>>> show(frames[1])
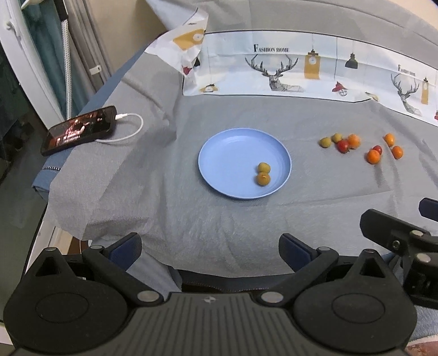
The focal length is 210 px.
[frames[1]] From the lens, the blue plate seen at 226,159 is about 45.6cm away.
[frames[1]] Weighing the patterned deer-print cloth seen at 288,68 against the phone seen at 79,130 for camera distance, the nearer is the phone.
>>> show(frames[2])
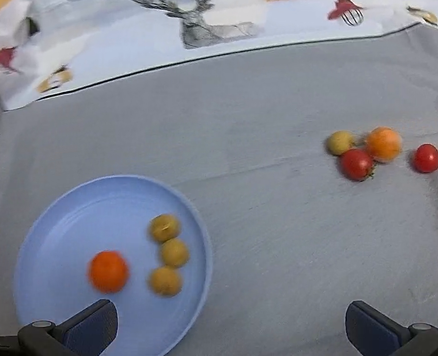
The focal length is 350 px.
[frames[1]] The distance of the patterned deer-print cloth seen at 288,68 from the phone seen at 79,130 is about 68.2cm.
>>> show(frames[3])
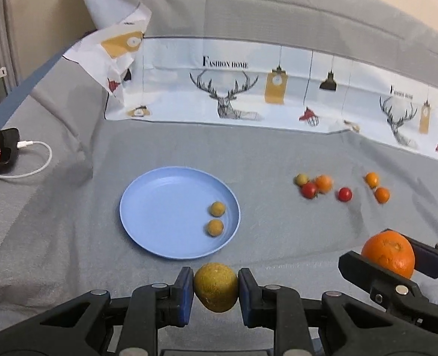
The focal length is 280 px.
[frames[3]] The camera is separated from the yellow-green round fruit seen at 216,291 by 12.2cm.
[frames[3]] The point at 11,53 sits 73.4cm from the camera.
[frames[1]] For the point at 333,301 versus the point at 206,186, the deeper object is the point at 206,186.
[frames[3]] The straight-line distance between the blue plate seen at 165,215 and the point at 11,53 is 90.5cm.
